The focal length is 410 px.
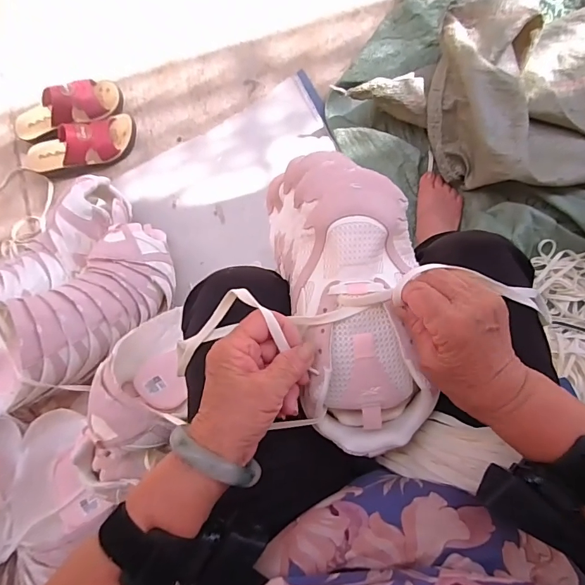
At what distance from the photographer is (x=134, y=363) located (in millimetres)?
585

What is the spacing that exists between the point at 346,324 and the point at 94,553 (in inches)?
8.57

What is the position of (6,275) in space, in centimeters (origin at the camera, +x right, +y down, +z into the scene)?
(-46.3, -2.6, 73.2)

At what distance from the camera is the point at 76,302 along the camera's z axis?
67.6cm

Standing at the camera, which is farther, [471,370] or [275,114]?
[275,114]

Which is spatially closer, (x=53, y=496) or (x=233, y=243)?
(x=53, y=496)

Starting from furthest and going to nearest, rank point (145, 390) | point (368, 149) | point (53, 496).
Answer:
point (368, 149) → point (53, 496) → point (145, 390)

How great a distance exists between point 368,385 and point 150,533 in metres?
0.175

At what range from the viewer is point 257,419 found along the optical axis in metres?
0.266

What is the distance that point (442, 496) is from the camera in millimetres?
305

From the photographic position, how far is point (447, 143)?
71.8 centimetres

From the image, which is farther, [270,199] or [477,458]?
[270,199]

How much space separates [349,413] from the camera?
346 mm

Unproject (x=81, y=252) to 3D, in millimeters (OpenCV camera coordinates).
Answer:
(-365, -68, 773)

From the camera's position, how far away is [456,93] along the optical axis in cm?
68.1

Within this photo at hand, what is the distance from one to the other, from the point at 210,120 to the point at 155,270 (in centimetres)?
35.5

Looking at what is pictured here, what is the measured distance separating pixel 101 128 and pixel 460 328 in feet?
2.843

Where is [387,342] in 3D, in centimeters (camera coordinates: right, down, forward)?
(7.8, 4.1, 32.0)

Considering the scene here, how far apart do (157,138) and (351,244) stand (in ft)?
2.352

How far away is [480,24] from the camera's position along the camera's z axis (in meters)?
0.658

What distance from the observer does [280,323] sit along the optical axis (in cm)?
31.0

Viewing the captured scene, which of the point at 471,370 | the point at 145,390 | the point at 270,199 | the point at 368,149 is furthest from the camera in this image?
the point at 368,149

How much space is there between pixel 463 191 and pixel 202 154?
0.529 metres
